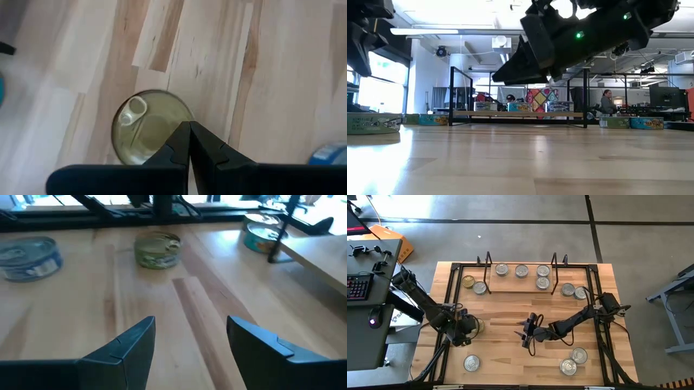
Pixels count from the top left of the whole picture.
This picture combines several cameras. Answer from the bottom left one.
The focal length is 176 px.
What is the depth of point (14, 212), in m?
0.39
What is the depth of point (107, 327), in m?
0.21
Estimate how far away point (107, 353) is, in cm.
6.2
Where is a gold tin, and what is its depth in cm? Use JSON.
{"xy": [157, 249], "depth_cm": 29.7}
